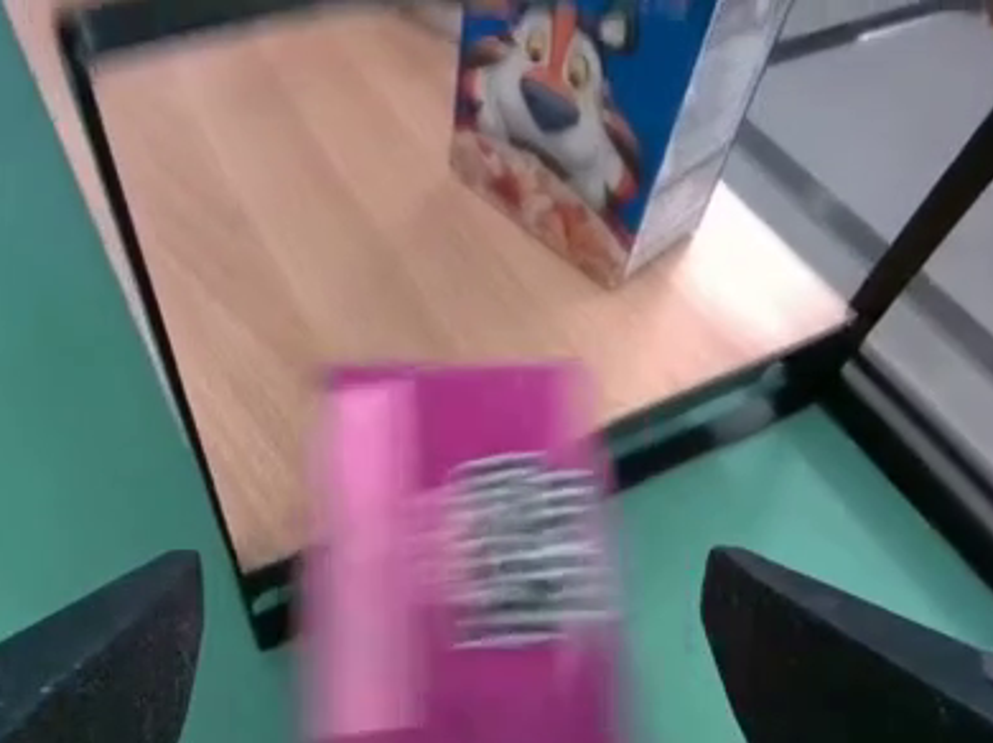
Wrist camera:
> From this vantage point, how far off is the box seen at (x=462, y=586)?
4.4 inches.
